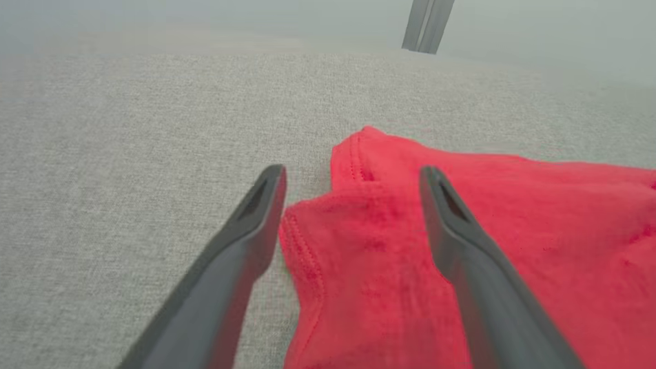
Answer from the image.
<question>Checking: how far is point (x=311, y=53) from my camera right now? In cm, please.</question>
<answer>34.8 cm</answer>
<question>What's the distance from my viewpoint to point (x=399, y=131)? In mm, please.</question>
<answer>259 mm</answer>
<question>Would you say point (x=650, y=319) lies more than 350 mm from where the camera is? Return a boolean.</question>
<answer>false</answer>
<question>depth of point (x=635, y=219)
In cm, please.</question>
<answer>16.0 cm</answer>
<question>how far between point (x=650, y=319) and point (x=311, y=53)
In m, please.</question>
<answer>0.329 m</answer>
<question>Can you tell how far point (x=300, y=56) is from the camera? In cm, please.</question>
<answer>33.6 cm</answer>
